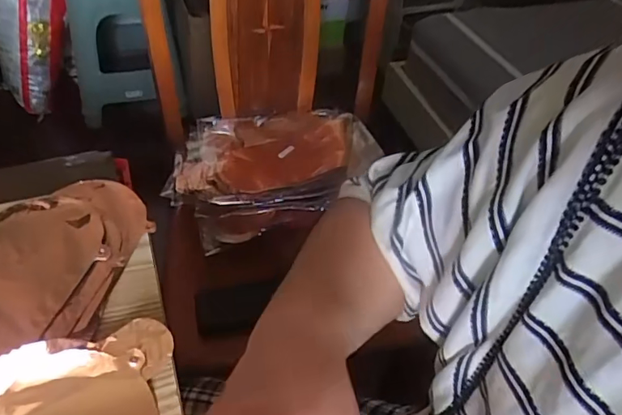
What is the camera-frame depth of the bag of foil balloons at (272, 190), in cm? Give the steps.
Edge pixels: (163, 197), (361, 122)
Physical size across the line of sight ≈ 37.4 cm
Size in the image = √((361 − 163)² + (197 − 122)²) = 212 px
Focal length ≈ 510 px
Depth = focal length × physical size ÷ size in the image = 510 × 37.4 ÷ 212 = 90.0 cm
